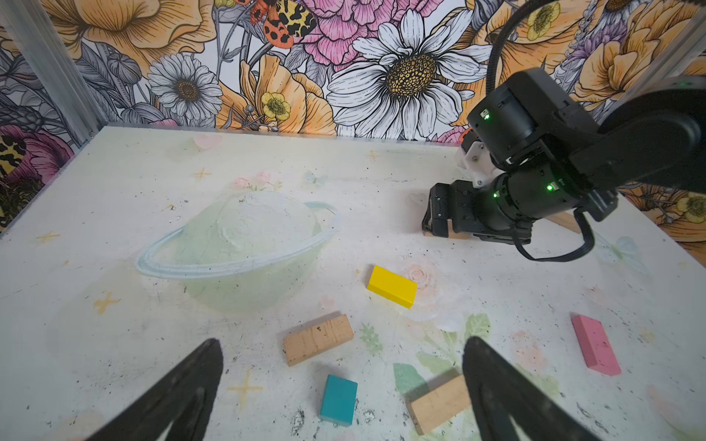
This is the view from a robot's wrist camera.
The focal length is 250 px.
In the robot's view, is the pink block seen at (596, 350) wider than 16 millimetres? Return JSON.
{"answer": true}

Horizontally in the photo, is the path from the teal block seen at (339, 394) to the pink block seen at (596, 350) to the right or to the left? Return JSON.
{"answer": "right"}

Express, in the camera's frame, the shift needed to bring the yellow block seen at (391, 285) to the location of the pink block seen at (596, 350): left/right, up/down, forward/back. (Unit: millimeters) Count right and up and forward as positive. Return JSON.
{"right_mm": 252, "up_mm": -70, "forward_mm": -18}

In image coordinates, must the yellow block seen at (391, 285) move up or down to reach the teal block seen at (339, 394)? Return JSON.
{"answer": "down"}

